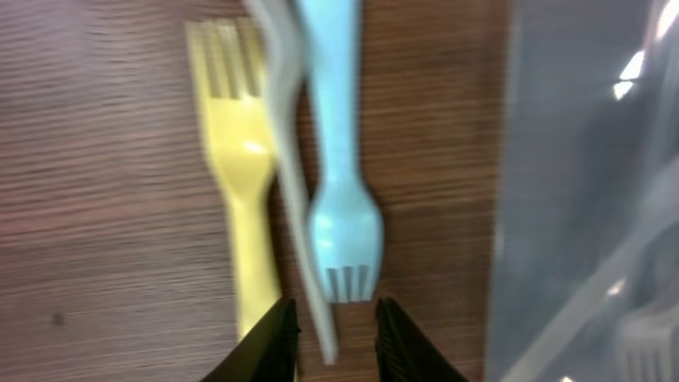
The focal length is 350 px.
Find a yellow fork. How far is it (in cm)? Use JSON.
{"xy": [225, 47], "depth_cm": 11.5}
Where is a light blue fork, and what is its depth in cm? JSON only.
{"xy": [345, 218], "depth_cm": 12.7}
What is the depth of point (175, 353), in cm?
15.5
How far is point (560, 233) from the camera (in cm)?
14.0
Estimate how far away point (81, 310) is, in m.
0.147
